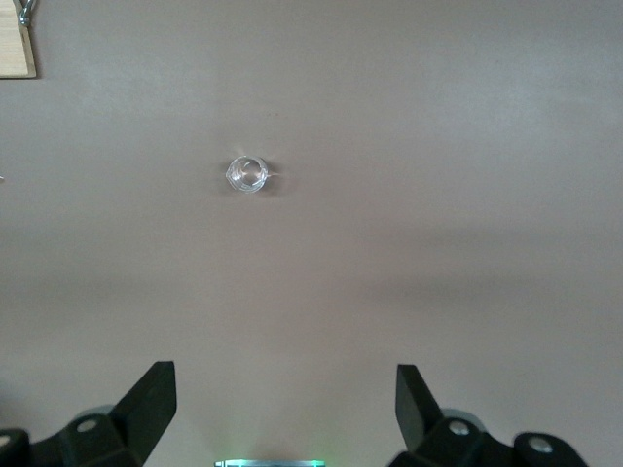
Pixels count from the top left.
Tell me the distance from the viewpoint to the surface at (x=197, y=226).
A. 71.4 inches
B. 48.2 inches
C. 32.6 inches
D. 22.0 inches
D.

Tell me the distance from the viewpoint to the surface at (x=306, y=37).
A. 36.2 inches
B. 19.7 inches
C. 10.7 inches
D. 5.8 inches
B.

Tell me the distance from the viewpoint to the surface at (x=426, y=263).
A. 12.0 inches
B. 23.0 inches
B.

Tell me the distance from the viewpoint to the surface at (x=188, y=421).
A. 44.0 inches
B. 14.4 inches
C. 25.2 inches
C.

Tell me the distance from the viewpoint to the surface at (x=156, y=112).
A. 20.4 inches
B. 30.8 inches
A.

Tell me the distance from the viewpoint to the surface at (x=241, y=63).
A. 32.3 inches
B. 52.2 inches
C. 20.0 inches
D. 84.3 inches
C.

